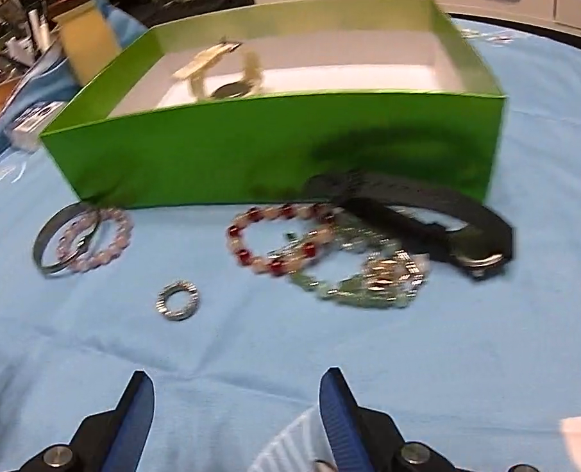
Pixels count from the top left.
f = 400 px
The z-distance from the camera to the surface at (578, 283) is 17 cm.
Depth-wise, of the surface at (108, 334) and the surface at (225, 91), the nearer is the surface at (108, 334).
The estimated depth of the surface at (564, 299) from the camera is 17 cm.
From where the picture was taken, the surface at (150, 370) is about 17 cm away.
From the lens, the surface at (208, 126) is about 20 cm away.
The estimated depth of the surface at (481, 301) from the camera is 17 cm.
